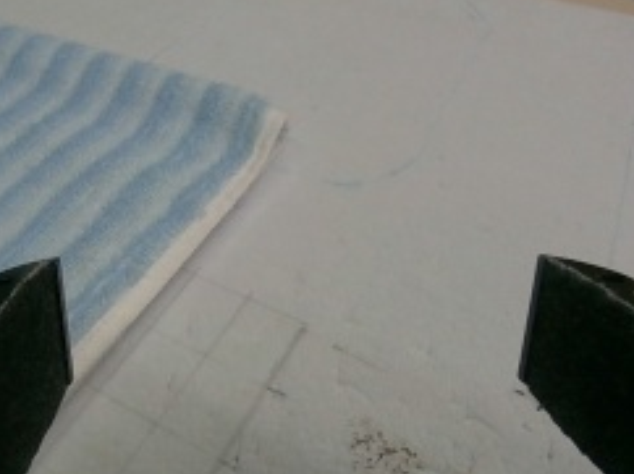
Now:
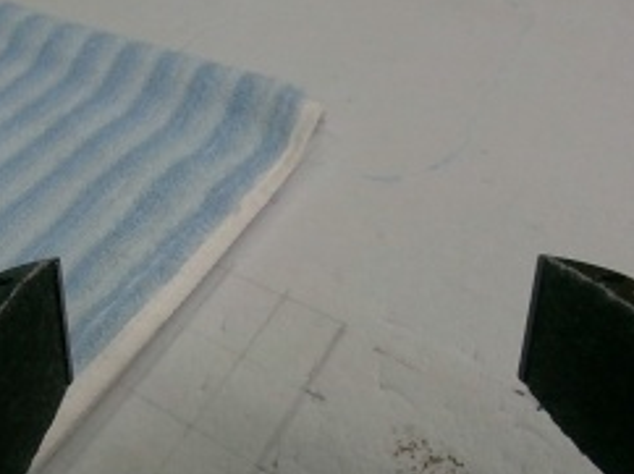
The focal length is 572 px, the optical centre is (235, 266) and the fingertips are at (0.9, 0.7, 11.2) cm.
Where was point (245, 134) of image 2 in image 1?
[211, 142]
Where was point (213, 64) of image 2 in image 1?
[180, 74]
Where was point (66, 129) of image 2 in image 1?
[36, 138]
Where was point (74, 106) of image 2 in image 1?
[44, 115]
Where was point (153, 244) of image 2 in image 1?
[119, 249]
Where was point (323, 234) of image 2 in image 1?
[285, 237]
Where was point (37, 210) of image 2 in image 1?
[7, 217]
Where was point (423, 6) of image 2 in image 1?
[384, 18]
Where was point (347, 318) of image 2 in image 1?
[307, 318]
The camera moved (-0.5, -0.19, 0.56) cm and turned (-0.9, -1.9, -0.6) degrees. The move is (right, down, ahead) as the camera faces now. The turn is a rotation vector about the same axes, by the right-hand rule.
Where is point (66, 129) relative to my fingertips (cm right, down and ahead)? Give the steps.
Same point in image 1: (36, 138)
Lens distortion: small
With the camera's turn undone = (36, 138) rotated by (0.9, 1.9, 0.6) degrees = (58, 128)
Parallax in x = 58 - 66 = -8 px, too small to triangulate
Estimated depth ≈ 22.5 cm
Right of the camera = (x - centre x) × depth / focal length = (66 - 235) × 22.5 / 572 = -6.6 cm
Down from the camera = (y - centre y) × depth / focal length = (129 - 266) × 22.5 / 572 = -5.4 cm
Offset = (right, down, depth) - fingertips = (-6.6, -5.4, 22.5) - (0.9, 0.7, 11.2) = (-7.5, -6.1, 11.3) cm
Is that point where the fingertips would close? no
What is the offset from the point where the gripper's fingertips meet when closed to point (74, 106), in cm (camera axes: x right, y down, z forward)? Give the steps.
Same point in image 1: (44, 115)
Lens distortion: small
With the camera's turn undone = (44, 115) rotated by (0.9, 1.9, 0.6) degrees = (66, 105)
Parallax in x = 66 - 74 = -8 px, too small to triangulate
Estimated depth ≈ 23.6 cm
Right of the camera = (x - centre x) × depth / focal length = (74 - 235) × 23.6 / 572 = -6.6 cm
Down from the camera = (y - centre y) × depth / focal length = (106 - 266) × 23.6 / 572 = -6.6 cm
Offset = (right, down, depth) - fingertips = (-6.6, -6.6, 23.6) - (0.9, 0.7, 11.2) = (-7.5, -7.3, 12.4) cm
Is that point where the fingertips would close? no
